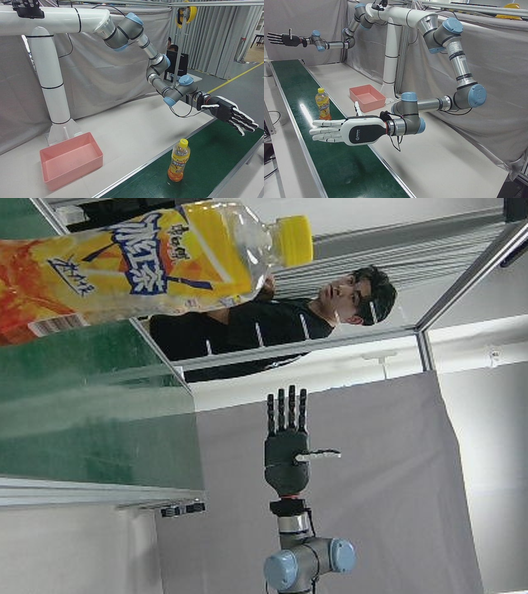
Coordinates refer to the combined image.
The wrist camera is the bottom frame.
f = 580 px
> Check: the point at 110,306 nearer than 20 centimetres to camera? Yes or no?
No.
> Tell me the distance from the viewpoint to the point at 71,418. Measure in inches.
22.0 inches.
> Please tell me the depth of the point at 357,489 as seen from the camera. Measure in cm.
176.5 centimetres.
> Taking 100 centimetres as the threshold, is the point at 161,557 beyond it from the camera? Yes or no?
Yes.
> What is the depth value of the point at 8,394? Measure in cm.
41.0 centimetres.
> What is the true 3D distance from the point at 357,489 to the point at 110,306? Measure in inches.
58.9 inches.
